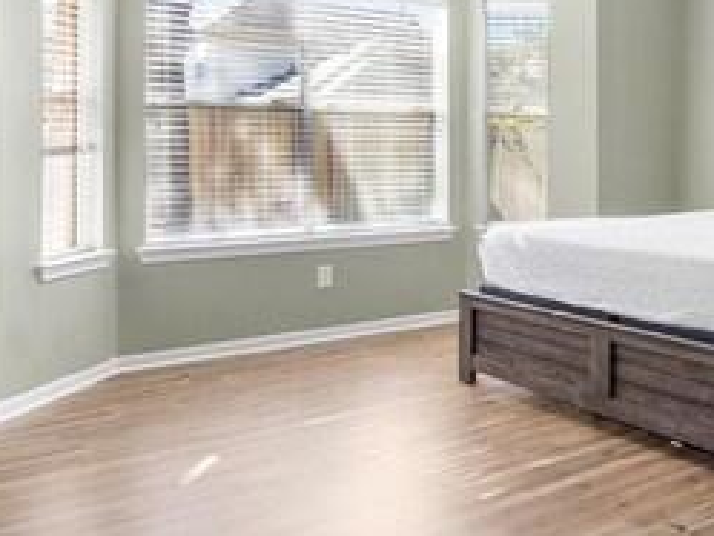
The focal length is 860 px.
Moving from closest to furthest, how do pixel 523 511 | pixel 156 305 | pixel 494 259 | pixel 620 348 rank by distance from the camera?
pixel 523 511 → pixel 620 348 → pixel 494 259 → pixel 156 305

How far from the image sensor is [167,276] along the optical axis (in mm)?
4901

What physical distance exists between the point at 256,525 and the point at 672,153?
3.91 meters

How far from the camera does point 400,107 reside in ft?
17.9

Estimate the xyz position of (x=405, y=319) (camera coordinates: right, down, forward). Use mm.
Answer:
(333, 312, 5518)

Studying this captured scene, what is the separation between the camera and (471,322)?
4106 millimetres

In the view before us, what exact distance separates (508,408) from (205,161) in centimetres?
226

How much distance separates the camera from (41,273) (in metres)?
4.29

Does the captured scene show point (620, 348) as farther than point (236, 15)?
No

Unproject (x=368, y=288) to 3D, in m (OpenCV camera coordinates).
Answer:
(0.10, 0.11, 5.39)

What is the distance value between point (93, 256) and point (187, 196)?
0.61m

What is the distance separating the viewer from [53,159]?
4.50 meters

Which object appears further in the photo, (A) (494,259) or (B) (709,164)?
(B) (709,164)

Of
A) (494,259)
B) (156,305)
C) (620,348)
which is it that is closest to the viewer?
(620,348)

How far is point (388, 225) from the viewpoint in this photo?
5.49 m

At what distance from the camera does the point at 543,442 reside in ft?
10.8

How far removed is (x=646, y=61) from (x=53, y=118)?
3418 mm

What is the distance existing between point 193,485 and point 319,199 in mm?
2408

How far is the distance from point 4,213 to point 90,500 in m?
1.44

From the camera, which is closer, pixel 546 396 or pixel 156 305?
pixel 546 396

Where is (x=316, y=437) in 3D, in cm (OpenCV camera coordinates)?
(-12, 64, 359)

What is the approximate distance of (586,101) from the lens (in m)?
5.22

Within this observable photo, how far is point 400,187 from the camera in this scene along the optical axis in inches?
218
